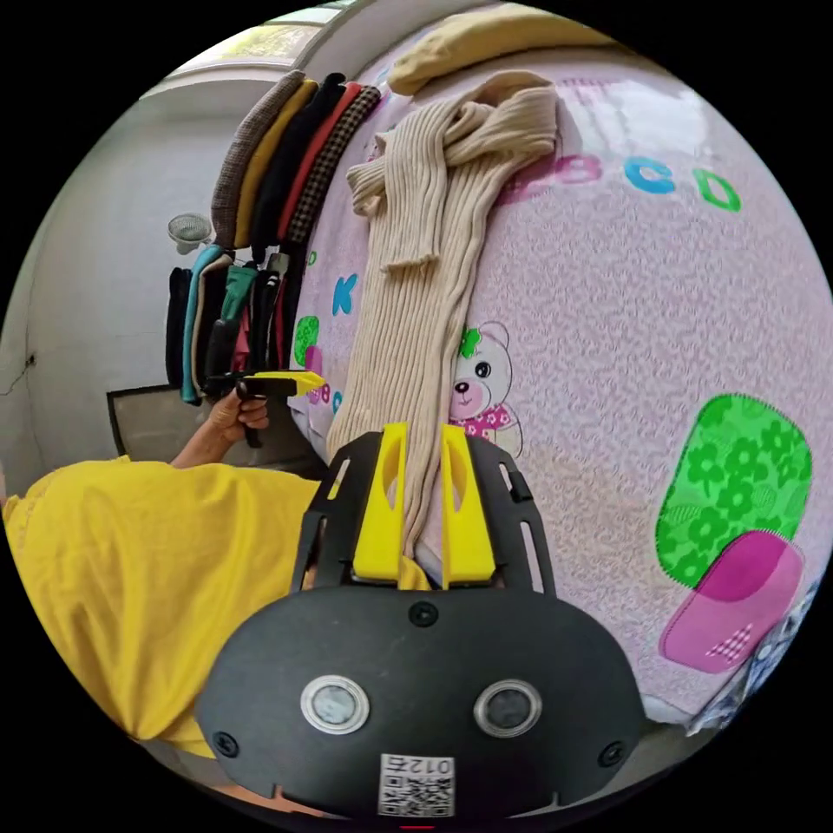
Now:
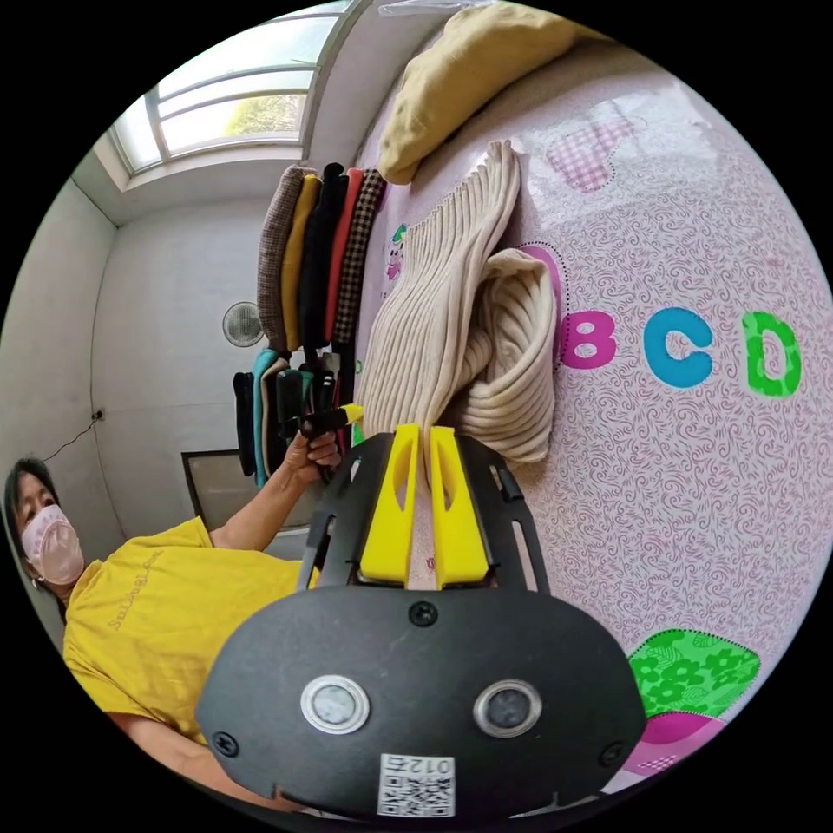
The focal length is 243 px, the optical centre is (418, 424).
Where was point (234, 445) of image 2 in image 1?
[162, 377]
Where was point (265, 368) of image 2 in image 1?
[207, 263]
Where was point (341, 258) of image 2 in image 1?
[315, 156]
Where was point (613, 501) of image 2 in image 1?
[620, 266]
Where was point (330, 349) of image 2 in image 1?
[279, 249]
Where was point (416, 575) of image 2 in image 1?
hidden
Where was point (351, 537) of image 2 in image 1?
on the gripper
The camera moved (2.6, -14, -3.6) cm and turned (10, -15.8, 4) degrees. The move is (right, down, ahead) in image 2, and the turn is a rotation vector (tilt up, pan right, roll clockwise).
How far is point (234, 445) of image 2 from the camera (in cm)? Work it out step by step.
Match in image 1: (162, 377)
Lens distortion: too large to triangulate
Depth by eye ≈ 176.1 cm
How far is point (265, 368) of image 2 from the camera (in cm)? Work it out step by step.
Match in image 1: (207, 263)
Lens distortion: too large to triangulate
Depth by eye ≈ 69.4 cm
